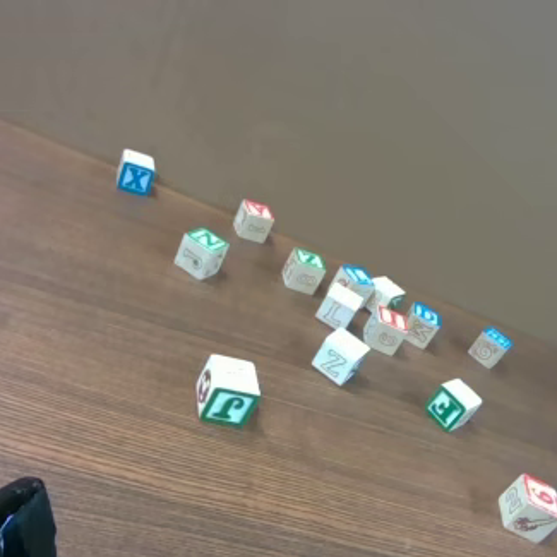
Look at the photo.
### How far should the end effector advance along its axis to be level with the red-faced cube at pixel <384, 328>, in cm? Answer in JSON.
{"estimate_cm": 38}

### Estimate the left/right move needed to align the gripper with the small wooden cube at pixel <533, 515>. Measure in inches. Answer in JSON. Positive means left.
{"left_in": -6}

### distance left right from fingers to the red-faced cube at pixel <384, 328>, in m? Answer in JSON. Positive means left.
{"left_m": -0.05}

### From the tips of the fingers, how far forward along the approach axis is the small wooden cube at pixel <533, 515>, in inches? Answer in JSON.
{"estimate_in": 8}

